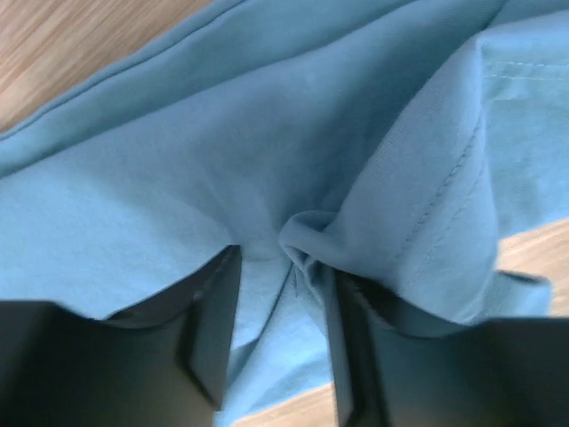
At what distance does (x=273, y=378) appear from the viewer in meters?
0.204

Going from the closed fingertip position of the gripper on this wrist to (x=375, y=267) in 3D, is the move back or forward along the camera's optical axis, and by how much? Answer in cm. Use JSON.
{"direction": "back", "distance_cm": 3.7}

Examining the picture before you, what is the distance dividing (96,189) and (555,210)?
0.190m

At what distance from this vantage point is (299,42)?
11.6 centimetres

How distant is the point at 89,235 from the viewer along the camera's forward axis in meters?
0.149

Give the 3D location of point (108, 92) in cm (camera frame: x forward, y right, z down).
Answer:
(12.5, -6.4, -4.3)

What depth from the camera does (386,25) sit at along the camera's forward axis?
4.39 inches

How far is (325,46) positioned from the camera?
0.115 m

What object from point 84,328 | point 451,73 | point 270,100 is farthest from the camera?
point 270,100

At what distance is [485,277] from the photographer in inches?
5.33

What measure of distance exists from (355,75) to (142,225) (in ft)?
0.338

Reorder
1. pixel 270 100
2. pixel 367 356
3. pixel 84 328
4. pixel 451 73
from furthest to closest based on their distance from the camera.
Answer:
pixel 270 100, pixel 451 73, pixel 367 356, pixel 84 328

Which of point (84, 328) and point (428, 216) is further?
point (428, 216)

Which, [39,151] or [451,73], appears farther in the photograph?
[39,151]

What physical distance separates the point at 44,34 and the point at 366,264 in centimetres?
13.3

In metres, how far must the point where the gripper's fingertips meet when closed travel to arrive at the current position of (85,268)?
0.089

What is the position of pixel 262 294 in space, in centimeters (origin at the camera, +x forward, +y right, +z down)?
(16.8, -1.1, 3.9)

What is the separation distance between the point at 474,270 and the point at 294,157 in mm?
80

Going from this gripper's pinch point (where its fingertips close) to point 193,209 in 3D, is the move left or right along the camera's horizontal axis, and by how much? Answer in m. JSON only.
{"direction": "left", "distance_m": 0.035}

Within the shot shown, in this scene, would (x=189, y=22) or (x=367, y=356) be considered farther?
(x=189, y=22)

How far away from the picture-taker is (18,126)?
0.132m

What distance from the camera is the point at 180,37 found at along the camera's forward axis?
0.117 metres

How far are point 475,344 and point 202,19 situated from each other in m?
0.120

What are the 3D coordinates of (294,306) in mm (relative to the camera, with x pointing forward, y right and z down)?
(172, 4, 46)

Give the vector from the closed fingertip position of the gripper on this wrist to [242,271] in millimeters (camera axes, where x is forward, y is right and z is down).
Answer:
(12, -17, 9)

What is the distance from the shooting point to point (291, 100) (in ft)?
0.394
